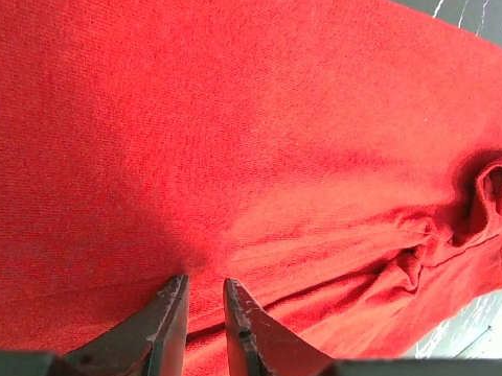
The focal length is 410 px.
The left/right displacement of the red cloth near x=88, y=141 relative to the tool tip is 1.1 inches to the left.
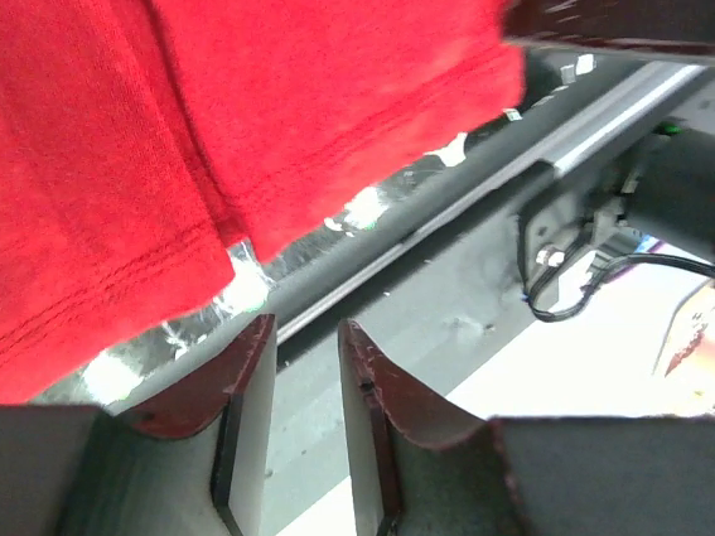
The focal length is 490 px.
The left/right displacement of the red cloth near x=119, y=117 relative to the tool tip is 1.9 inches to the left.
